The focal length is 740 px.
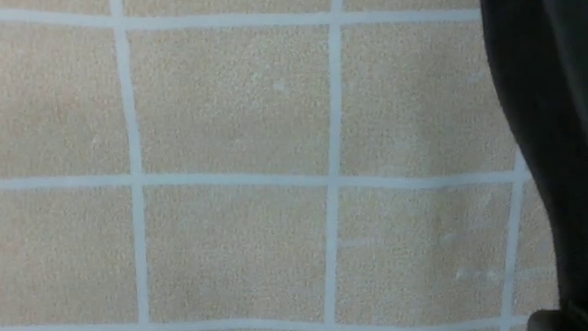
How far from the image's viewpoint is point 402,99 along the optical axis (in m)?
0.18

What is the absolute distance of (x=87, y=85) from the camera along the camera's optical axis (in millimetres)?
173

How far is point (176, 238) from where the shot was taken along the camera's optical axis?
18.6 cm

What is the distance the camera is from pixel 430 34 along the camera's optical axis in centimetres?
17.5

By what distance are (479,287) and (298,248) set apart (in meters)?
0.05

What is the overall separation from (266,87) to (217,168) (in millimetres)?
23

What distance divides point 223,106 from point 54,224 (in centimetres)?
5.1

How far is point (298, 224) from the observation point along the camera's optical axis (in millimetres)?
187

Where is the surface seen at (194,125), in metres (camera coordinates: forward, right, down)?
(0.178, -0.024, -0.009)

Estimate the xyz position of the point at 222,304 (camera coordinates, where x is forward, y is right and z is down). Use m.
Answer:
(0.192, -0.019, 0.036)

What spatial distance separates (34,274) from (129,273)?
0.075 ft

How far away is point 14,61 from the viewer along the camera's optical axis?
0.17m

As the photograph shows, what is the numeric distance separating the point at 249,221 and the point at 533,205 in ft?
0.24

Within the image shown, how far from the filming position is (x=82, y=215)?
0.18 meters

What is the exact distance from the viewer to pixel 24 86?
0.565 ft

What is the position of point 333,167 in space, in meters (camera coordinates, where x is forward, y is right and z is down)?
(0.183, 0.010, 0.001)

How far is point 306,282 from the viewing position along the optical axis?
0.19 meters

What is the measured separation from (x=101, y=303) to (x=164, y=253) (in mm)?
21
